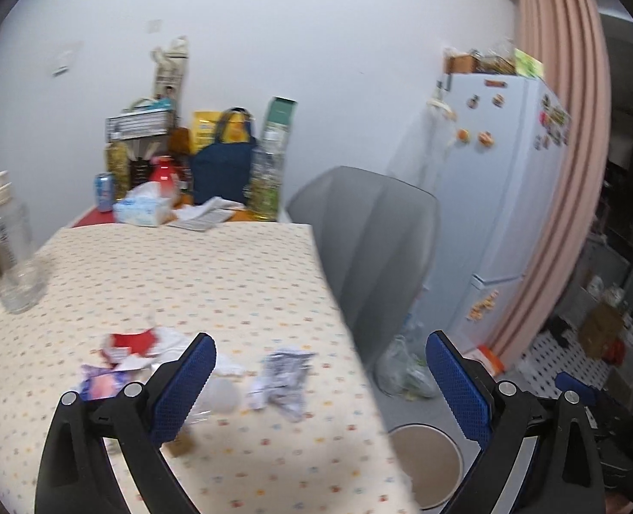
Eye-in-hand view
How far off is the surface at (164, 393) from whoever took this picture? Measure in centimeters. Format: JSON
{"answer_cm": 6.4}

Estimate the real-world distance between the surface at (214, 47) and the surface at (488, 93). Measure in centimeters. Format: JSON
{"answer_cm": 110.1}

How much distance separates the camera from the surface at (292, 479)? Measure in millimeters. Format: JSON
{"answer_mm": 174}

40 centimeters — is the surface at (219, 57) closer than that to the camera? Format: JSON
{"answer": false}

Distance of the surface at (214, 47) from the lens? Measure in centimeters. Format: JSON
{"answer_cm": 72.5}

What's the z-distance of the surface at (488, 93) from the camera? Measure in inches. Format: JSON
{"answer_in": 29.6}

